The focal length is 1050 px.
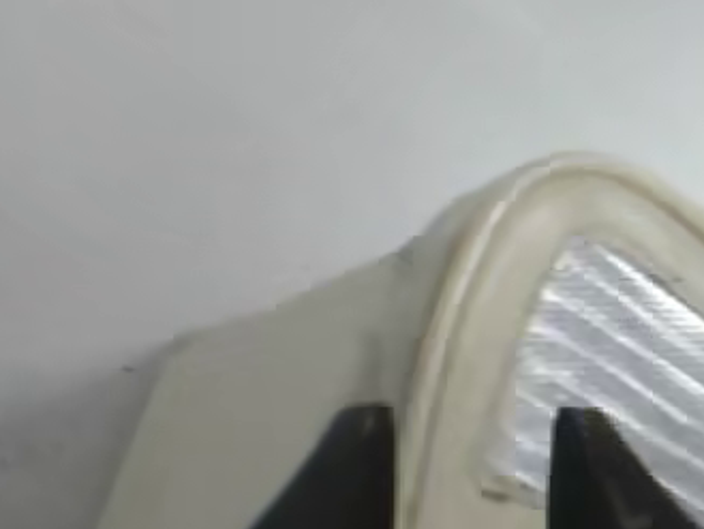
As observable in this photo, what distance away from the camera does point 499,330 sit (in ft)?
0.480

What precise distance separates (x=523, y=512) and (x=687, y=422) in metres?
0.044

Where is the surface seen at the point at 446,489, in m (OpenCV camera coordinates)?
(0.012, 0.029, 0.139)

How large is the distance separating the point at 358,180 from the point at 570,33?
0.105 meters

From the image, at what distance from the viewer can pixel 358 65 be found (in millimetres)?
327

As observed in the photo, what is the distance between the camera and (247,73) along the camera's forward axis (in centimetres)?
31.0

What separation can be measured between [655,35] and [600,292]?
0.817 ft

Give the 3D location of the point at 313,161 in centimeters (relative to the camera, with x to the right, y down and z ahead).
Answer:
(-1.1, -3.1, 31.5)

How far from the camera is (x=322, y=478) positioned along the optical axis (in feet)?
0.328

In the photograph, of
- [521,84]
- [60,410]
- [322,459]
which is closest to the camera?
[322,459]

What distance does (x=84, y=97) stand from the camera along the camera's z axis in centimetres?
28.8

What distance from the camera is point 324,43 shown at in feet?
1.060

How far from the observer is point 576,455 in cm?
10.3

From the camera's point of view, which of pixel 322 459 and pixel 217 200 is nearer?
pixel 322 459

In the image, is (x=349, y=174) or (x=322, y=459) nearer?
(x=322, y=459)

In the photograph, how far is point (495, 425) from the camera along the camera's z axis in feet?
0.480

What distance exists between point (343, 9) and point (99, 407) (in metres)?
0.140

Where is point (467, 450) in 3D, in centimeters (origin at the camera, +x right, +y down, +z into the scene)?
(1.6, 2.5, 14.2)

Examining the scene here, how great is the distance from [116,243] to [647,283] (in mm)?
158

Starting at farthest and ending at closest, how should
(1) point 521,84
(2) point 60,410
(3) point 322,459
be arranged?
1. (1) point 521,84
2. (2) point 60,410
3. (3) point 322,459

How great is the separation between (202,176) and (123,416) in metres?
0.068

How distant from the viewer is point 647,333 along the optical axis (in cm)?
17.4
